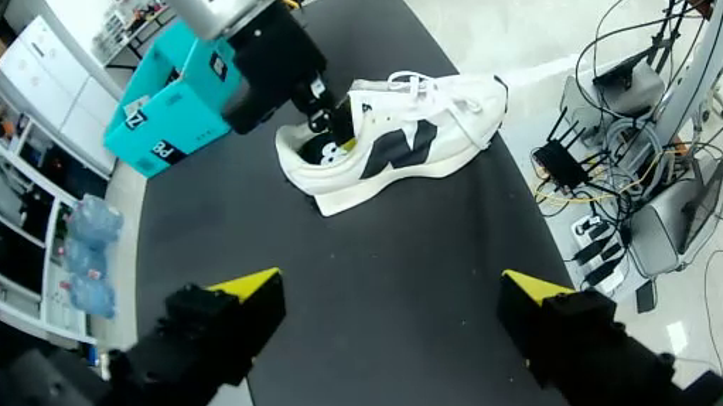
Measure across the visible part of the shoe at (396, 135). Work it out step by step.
True size ≈ 11.7 cm
Edges: (378, 82), (410, 176)
Size in the image = √((410 - 378)² + (176 - 82)²) = 99 px
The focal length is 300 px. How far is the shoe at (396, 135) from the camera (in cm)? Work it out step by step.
Depth = focal length × true size / size in the image = 300 × 11.7 / 99 = 35.5 cm
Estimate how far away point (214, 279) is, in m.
0.370
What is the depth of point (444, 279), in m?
0.303
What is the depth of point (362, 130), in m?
0.308
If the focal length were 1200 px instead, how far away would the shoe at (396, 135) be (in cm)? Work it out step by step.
Depth = focal length × true size / size in the image = 1200 × 11.7 / 99 = 141.8 cm
